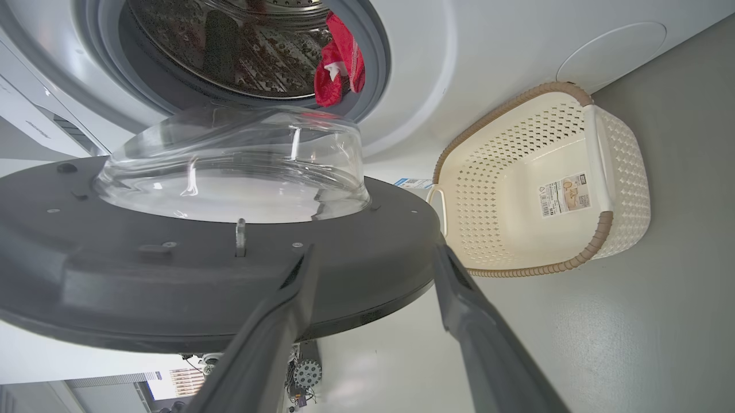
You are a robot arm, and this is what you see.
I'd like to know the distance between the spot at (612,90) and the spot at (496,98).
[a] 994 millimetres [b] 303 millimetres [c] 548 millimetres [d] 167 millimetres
d
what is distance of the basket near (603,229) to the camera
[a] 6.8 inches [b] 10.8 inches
b
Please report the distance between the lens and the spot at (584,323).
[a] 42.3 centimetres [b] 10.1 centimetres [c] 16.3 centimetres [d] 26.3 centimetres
a
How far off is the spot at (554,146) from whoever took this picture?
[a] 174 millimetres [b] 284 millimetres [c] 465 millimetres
c
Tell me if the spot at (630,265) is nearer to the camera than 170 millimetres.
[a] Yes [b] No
b
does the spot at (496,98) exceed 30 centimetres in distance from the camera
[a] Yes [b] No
a
